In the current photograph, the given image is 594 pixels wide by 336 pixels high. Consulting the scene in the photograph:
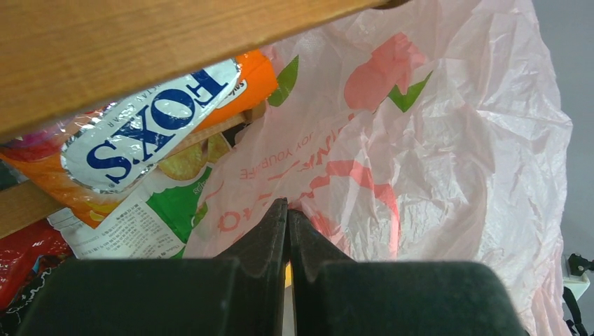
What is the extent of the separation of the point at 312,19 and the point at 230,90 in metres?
0.10

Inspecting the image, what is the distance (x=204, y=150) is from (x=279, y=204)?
0.442ft

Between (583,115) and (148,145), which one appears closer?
(148,145)

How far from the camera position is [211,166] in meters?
0.26

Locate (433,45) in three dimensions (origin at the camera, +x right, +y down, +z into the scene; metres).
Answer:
(0.088, -0.078, 0.185)

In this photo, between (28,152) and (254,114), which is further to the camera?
(254,114)

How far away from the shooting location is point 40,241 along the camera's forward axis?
0.25m

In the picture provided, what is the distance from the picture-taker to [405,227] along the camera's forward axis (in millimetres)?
152

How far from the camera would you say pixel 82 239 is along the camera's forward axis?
215 millimetres

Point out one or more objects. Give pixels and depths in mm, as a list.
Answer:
- wooden slat (140, 42): 48 mm

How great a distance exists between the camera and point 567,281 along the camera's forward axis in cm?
37.1

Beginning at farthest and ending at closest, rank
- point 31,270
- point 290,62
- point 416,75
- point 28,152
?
point 31,270 > point 290,62 > point 416,75 > point 28,152

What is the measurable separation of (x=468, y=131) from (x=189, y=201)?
20.6 centimetres

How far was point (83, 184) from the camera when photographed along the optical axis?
0.14 m

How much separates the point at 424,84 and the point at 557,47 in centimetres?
52.8

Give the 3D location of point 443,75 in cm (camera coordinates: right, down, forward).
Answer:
(9.0, -5.6, 17.8)

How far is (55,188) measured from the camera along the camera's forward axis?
141 mm

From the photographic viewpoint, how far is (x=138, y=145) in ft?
0.47
